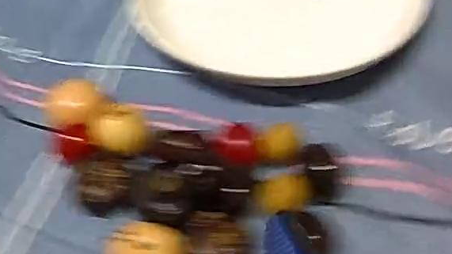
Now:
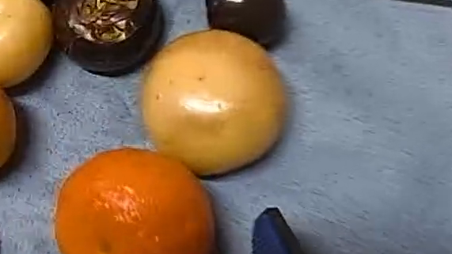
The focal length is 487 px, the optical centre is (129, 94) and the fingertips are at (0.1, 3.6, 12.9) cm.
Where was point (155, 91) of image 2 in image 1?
out of view
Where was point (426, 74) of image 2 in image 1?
out of view
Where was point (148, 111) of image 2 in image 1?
out of view
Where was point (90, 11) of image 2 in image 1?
[212, 244]
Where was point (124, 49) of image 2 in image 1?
out of view
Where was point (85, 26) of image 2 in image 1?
out of view
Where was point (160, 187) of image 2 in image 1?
out of view
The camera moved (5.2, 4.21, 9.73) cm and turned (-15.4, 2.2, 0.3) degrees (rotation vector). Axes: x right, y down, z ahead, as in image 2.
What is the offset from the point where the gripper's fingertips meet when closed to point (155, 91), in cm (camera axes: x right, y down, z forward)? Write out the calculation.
Match in image 1: out of view, so can't triangulate
Depth ≈ 14.7 cm
Right of the camera = (x − centre x) × depth / focal length = (155 − 129) × 14.7 / 487 = 0.8 cm
Down from the camera = (y − centre y) × depth / focal length = (91 − 94) × 14.7 / 487 = -0.1 cm
From the fingertips = (right, down, depth) − fingertips = (0.8, -0.1, 14.7) − (0.1, 3.6, 12.9) = (0.7, -3.7, 1.8) cm
If I closed now, would that point be between the fingertips? no
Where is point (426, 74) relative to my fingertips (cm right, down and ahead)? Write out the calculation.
Match in image 1: out of view, so can't triangulate
Depth ≈ 14.8 cm
Right of the camera ≈ 10.4 cm
Down from the camera ≈ -0.7 cm
From the fingertips = (right, down, depth) − fingertips = (10.4, -0.7, 14.8) − (0.1, 3.6, 12.9) = (10.3, -4.3, 1.9) cm
If I closed now, would that point be between the fingertips? no
